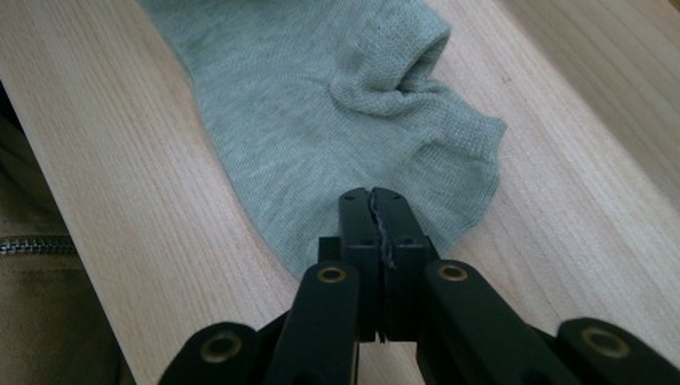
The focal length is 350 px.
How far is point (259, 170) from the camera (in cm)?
12.0
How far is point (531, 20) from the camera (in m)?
0.12
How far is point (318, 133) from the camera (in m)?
0.12
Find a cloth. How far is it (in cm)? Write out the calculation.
Pixel: (331, 121)
Endpoints: (224, 161), (439, 54)
Size in the image = sqrt((439 - 224)**2 + (161 - 54)**2) = 240 px
Actual size ~ 8.0 cm
Distance = focal length * actual size / size in the image = 350 * 8.0 / 240 = 11.7 cm
